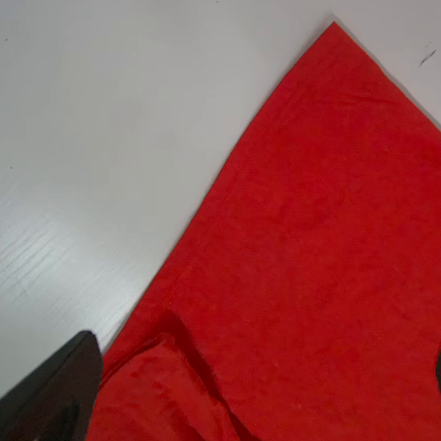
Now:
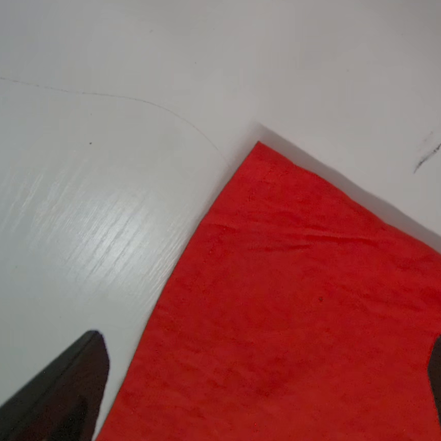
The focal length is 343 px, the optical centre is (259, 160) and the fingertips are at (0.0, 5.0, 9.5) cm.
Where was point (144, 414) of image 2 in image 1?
[210, 244]
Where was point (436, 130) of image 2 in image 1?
[431, 42]
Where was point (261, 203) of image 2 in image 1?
[329, 67]
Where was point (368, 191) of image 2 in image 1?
[394, 72]
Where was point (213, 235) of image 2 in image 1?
[293, 86]
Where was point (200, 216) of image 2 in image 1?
[286, 71]
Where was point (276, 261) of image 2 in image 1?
[332, 113]
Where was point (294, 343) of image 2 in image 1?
[335, 183]
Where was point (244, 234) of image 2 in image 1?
[314, 88]
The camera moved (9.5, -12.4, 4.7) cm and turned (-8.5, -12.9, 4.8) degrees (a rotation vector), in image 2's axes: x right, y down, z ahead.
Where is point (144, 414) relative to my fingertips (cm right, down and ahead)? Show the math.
Match in image 1: (210, 244)
Lens distortion: small
Without the rotation = (210, 244) rotated by (8.5, 12.9, -4.8) degrees = (293, 192)
Shift in y = 192 - 414 = -222 px
Pixels from centre = 192 - 160 = 32 px
Depth = (focal length * move down - pixels from centre * move ahead) / shift = (343 * (-12.4) - 32 * 4.7) / (-222) = (-4253.2 - 150.4) / (-222) = -4403.6 / (-222) = 19.8 cm
Right of the camera ≈ -6.7 cm
Down from the camera ≈ 13.8 cm
Offset = (right, down, depth) - fingertips = (-6.7, 13.8, 19.8) - (0.0, 5.0, 9.5) = (-6.7, 8.8, 10.3) cm
If I closed now, would that point be between the fingertips? no
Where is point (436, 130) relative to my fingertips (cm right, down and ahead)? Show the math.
Match in image 1: (431, 42)
Lens distortion: small
Without the rotation = (431, 42) rotated by (8.5, 12.9, -4.8) degrees = (545, -66)
Shift in y = -66 - 130 = -196 px
Pixels from centre = -66 - 160 = -226 px
Depth = (focal length * move down - pixels from centre * move ahead) / shift = (343 * (-12.4) - (-226) * 4.7) / (-196) = (-4253.2 - (-1062.2)) / (-196) = -3191 / (-196) = 16.3 cm
Right of the camera = (x - centre x) * depth / focal length = (436 - 259) * 16.3 / 343 = 8.4 cm
Down from the camera = (y - centre y) * depth / focal length = (130 - 160) * 16.3 / 343 = -1.4 cm
Offset = (right, down, depth) - fingertips = (8.4, -1.4, 16.3) - (0.0, 5.0, 9.5) = (8.4, -6.4, 6.8) cm
If I closed now, would that point be between the fingertips? no
